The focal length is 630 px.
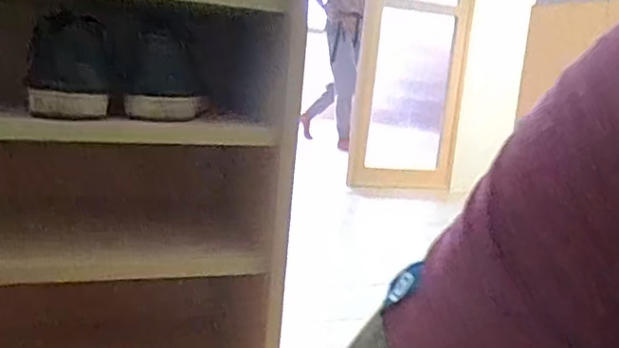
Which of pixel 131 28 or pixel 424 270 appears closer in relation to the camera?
pixel 424 270

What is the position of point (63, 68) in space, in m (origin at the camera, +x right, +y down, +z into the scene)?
(-0.342, -0.146, 0.886)

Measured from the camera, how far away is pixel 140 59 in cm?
86.0

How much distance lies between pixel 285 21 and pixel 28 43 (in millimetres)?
329

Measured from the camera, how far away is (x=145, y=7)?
68.4cm

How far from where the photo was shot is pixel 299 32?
0.71 meters

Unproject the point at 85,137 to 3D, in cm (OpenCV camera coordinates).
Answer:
(-23.6, -3.9, 67.4)

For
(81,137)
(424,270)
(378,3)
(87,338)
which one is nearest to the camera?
(424,270)

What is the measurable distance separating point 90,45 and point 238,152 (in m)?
0.25

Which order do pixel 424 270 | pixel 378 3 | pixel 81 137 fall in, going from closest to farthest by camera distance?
pixel 424 270
pixel 81 137
pixel 378 3

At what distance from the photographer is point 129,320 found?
2.450ft

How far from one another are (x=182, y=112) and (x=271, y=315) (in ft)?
0.92

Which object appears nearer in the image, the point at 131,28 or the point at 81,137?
the point at 81,137

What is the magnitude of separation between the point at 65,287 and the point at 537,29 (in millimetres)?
1745

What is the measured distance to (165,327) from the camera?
768mm

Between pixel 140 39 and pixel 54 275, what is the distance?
30.3 cm

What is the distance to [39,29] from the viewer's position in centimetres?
75.9

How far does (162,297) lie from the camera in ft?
2.46

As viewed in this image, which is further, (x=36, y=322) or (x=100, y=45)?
(x=100, y=45)

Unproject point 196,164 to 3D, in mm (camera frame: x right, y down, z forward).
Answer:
(-132, -11, 745)

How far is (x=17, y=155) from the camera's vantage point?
0.68 metres

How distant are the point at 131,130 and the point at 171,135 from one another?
1.84 inches

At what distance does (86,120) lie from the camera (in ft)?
2.25
